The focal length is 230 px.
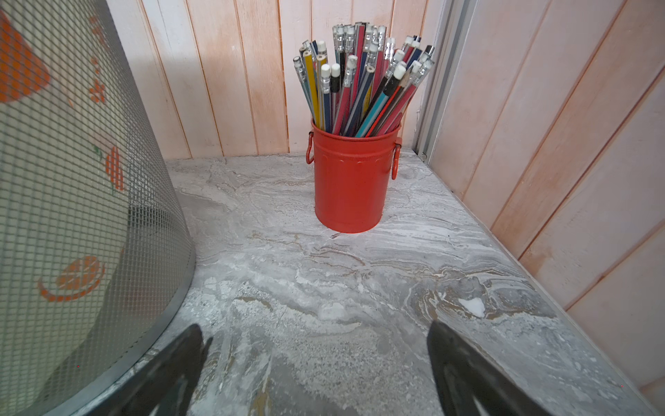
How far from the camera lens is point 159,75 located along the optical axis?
41.7 centimetres

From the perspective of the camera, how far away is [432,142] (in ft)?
1.458

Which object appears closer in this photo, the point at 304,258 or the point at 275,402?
the point at 275,402

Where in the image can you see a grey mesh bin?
(72, 216)

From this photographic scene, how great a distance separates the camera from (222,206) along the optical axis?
1.104 ft

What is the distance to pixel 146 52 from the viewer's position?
398mm

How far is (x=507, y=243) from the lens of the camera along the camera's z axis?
12.22 inches

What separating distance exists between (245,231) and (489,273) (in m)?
0.285

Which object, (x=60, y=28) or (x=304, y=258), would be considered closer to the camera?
(x=60, y=28)

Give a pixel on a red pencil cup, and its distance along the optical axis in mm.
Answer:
[350, 187], 254 mm

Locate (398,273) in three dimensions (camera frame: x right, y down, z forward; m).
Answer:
(0.084, 0.068, 0.247)

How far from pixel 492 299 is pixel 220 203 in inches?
13.61

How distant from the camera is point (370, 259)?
0.261 m

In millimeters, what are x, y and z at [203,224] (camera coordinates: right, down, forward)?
(-152, 23, 307)

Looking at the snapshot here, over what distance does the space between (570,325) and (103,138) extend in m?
0.393

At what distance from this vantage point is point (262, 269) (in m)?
0.252

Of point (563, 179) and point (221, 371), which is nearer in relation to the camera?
point (221, 371)

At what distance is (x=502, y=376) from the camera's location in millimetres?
66

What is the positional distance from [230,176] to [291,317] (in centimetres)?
26.4
